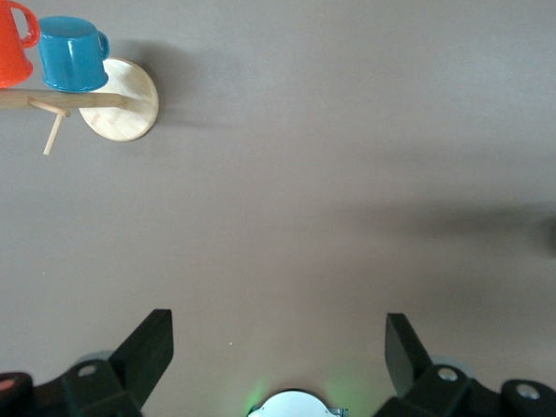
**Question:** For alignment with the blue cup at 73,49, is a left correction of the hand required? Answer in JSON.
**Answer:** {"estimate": true}

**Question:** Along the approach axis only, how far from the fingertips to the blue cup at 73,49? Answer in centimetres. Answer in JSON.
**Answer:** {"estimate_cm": 28.5}

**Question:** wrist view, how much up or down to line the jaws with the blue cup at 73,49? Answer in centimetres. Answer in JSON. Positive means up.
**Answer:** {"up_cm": 21.4}

